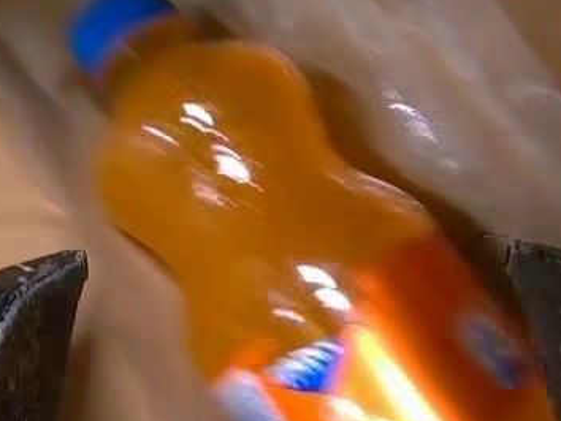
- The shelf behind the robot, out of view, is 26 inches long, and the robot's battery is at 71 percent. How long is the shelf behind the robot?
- The shelf behind the robot is 26 inches long.
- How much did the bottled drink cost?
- Can't tell from the photo.
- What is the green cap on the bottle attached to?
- The cap is blue, not green.
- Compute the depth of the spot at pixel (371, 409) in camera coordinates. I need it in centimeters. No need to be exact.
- About 10 cm
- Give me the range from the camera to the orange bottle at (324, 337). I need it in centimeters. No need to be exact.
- About 11 cm
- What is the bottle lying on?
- The bottle is lying on a pale brownish surface.
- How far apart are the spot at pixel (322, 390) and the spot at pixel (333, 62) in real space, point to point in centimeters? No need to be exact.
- About 6 cm
